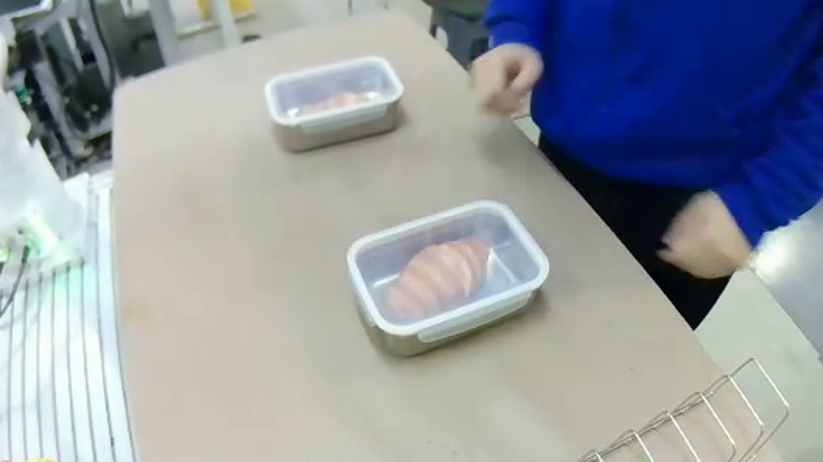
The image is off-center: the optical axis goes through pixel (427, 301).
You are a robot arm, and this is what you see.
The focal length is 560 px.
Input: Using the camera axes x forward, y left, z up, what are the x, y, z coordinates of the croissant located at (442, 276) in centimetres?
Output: (60.7, -1.7, 3.0)
